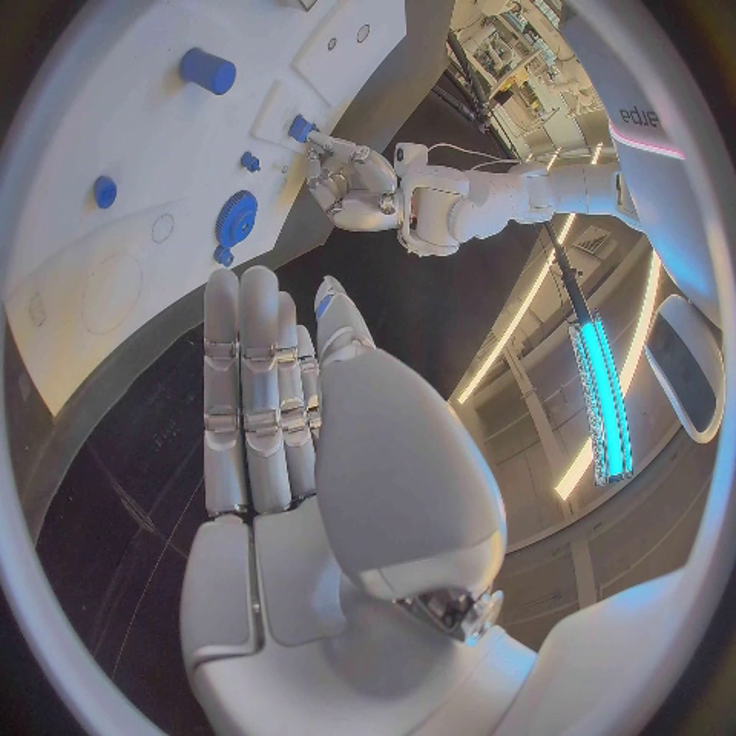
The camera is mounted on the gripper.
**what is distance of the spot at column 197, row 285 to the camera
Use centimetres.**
around 21.8 centimetres

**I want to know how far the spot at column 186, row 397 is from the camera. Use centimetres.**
around 60.8 centimetres

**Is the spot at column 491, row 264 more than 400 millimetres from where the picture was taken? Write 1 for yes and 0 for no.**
1

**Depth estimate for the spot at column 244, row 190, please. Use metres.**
around 0.189 metres

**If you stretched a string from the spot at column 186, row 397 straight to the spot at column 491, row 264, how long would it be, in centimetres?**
around 158.4 centimetres

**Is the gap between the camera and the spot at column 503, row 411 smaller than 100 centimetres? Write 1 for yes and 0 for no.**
0

